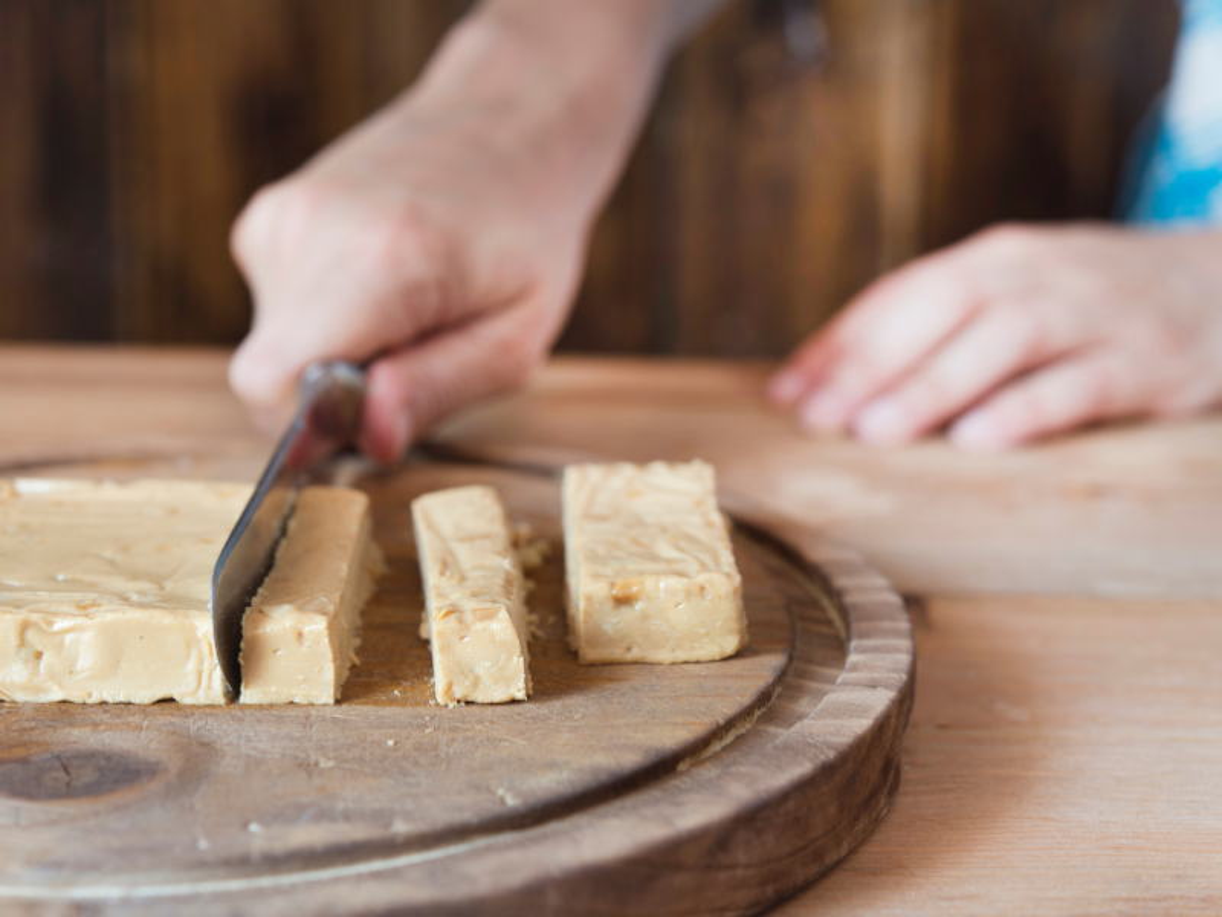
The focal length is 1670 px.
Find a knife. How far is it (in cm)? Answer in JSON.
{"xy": [278, 499], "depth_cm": 60.5}
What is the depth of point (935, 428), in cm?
84.1
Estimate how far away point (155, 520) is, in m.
0.577
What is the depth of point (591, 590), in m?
0.532
